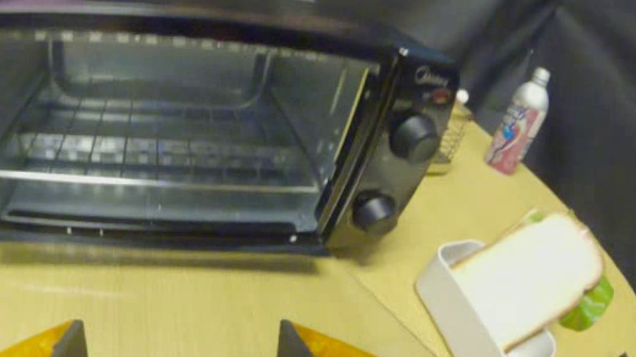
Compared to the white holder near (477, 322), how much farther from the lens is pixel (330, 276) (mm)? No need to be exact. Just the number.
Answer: 53
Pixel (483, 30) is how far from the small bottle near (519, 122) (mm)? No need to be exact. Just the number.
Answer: 381
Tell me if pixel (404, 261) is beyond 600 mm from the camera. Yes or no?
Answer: No
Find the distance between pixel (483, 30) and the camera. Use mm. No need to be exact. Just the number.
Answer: 822
